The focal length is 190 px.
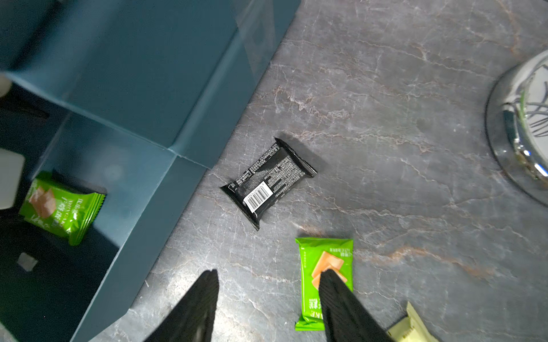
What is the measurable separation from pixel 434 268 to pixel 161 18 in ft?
0.854

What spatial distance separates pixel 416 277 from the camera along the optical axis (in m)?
0.172

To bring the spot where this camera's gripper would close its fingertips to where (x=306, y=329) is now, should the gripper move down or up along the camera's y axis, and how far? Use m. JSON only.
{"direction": "down", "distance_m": 0.077}

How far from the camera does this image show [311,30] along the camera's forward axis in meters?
0.219

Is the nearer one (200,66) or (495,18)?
(200,66)

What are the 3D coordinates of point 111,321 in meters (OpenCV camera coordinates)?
(-0.138, 0.125, 0.168)

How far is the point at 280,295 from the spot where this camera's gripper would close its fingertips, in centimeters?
10.5

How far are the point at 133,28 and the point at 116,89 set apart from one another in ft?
0.079

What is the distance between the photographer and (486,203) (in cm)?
17.6

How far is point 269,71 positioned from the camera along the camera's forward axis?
216mm

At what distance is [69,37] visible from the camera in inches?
2.55

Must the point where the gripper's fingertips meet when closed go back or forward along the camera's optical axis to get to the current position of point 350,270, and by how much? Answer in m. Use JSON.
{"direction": "forward", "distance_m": 0.071}

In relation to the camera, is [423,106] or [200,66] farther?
[423,106]

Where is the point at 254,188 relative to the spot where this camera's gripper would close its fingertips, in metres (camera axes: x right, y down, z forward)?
(-0.014, -0.034, 0.086)

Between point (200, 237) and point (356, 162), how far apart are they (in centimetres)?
17.3

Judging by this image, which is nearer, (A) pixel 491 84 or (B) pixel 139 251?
(B) pixel 139 251

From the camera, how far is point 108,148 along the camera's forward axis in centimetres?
21.5

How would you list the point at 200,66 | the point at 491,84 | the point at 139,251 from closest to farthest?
the point at 200,66 < the point at 139,251 < the point at 491,84

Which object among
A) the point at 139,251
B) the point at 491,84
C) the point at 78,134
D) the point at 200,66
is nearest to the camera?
the point at 200,66

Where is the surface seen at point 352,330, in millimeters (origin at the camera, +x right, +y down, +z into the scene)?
(28, 50, 63)

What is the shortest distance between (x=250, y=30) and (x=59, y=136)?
0.249m

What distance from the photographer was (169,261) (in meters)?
0.195

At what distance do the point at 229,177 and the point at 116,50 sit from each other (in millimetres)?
139

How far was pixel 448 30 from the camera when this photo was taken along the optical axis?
0.204 metres

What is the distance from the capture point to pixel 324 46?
21.5 cm

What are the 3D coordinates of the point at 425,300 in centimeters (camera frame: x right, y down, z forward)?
(13.9, 10.8, 16.9)

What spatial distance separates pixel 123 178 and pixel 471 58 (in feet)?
1.264
